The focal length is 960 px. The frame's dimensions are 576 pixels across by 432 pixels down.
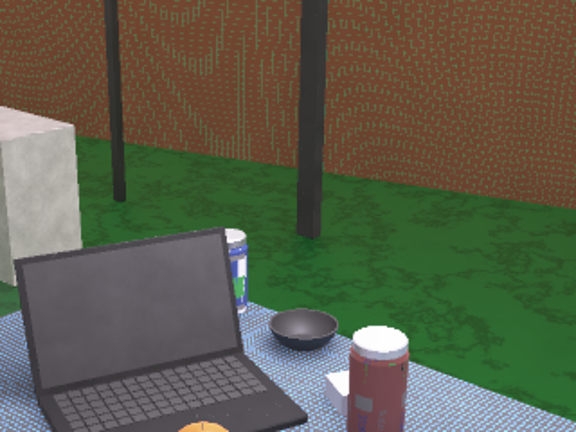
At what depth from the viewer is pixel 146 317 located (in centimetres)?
134.2

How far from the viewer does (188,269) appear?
1.372 m

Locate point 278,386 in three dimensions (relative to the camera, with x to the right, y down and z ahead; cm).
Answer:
(-1.4, 23.3, 131.0)

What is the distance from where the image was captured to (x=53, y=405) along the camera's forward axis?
4.100ft

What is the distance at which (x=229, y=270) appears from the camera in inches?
55.16

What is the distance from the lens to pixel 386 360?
3.748ft

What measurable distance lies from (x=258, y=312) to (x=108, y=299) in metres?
0.316

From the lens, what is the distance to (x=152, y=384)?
51.42 inches

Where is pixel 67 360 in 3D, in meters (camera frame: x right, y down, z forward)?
(-0.296, 0.195, 1.290)

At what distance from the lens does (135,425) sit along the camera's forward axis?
1207 mm

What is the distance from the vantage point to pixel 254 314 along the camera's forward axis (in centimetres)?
155.6

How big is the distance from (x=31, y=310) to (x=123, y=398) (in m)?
0.168

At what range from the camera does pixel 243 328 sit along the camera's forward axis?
1505 millimetres

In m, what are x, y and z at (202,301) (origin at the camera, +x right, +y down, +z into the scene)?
(-0.123, 0.123, 1.380)
